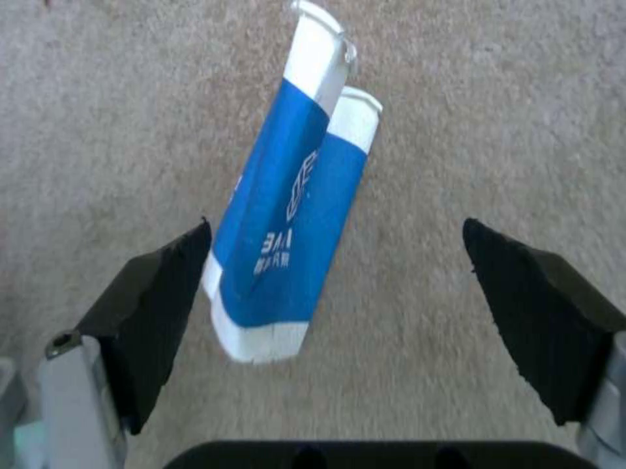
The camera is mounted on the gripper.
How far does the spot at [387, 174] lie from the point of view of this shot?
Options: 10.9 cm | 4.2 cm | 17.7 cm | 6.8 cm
17.7 cm

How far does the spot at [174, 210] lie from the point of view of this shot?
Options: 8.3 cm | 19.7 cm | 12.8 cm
19.7 cm

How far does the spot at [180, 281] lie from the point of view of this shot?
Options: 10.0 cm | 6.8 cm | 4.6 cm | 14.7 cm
10.0 cm

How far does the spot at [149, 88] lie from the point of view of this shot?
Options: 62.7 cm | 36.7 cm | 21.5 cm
21.5 cm

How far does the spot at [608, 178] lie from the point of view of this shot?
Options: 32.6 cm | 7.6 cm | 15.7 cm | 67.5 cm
15.7 cm

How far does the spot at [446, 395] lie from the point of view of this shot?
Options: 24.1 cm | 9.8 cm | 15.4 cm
15.4 cm

